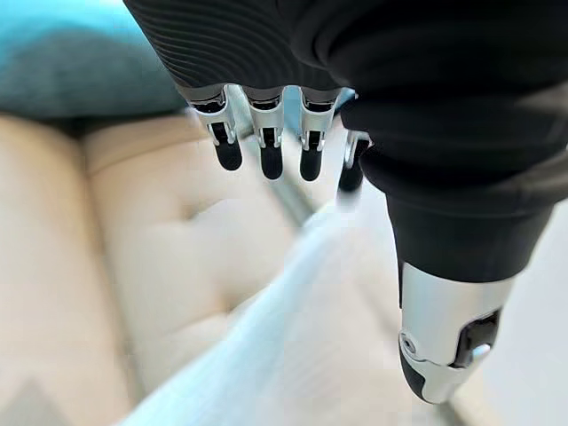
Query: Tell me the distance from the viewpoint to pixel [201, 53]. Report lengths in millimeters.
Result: ~83 millimeters
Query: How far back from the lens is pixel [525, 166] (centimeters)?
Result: ~4.9 centimeters
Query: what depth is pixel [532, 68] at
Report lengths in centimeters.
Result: ~4.2 centimeters
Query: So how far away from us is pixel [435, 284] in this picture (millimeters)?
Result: ~67 millimeters
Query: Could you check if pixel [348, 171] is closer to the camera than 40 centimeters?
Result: yes
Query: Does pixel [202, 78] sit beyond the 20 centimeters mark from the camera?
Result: no
